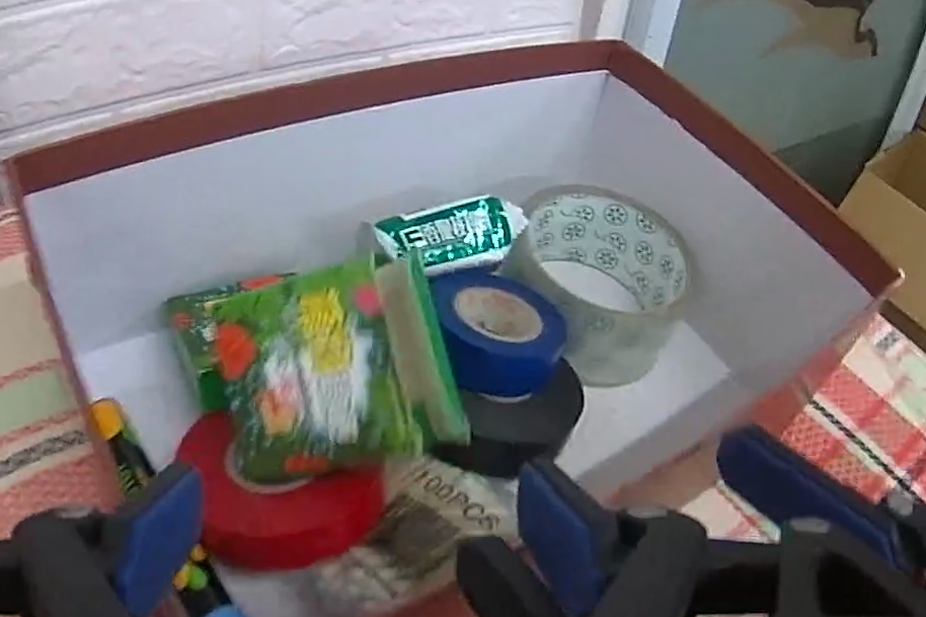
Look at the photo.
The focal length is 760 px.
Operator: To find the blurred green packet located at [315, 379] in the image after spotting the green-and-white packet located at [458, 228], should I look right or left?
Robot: Left.
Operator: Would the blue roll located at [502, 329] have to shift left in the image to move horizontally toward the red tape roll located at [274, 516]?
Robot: Yes.
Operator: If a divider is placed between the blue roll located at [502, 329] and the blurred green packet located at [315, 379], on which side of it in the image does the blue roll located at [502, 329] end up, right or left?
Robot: Right.
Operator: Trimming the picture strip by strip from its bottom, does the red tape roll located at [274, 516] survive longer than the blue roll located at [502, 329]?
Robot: No.
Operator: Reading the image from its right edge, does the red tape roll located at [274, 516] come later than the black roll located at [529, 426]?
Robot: Yes.
